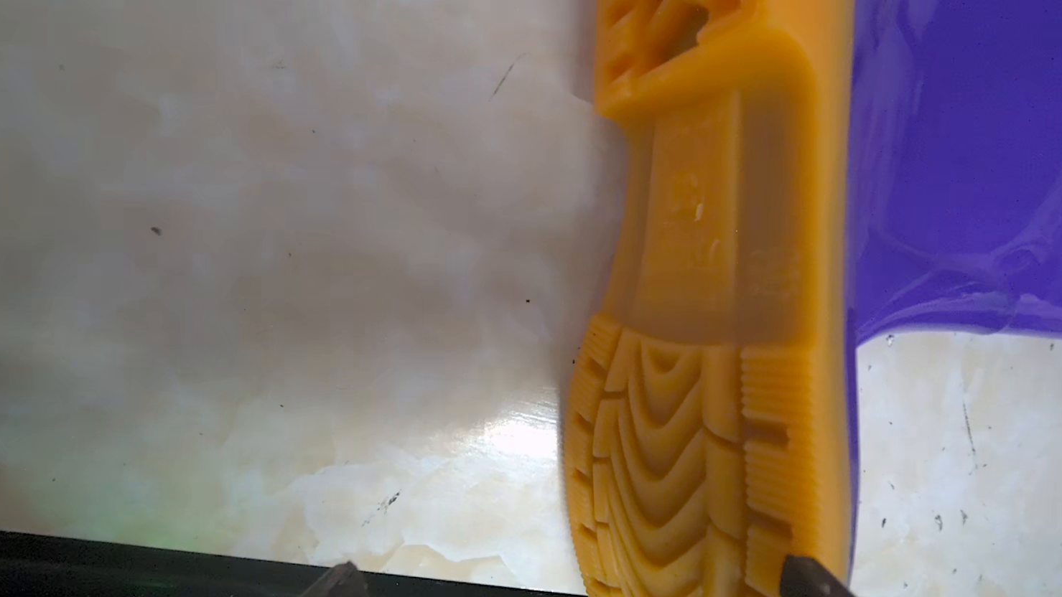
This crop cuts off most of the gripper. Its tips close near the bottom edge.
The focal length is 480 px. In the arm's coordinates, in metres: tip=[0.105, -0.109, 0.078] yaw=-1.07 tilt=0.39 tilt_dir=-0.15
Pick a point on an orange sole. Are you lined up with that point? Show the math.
Orange sole: pixel (706, 415)
Where the gripper would land: (513, 448)
Offset right in the picture ≈ 0.036 m
Offset up in the picture ≈ 0.028 m
Picture right, in the arm's axes = (cos(yaw), sin(yaw)) = (cos(-1.07), sin(-1.07)) = (0.480, -0.877)
Picture up, in the arm's axes = (-sin(yaw), cos(yaw)) = (0.877, 0.480)
Move = offset right × picture right + offset up × picture up = 0.036 × (0.480, -0.877) + 0.028 × (0.877, 0.480) = (0.042, -0.018) m
Goal = tip + move = (0.105, -0.109) + (0.042, -0.018) = (0.147, -0.127) m
Length of the move = √(0.042² + (-0.018)²) = 0.046 m
Lined up (within 0.02 m)? 0.046 ≥ 0.02, so no
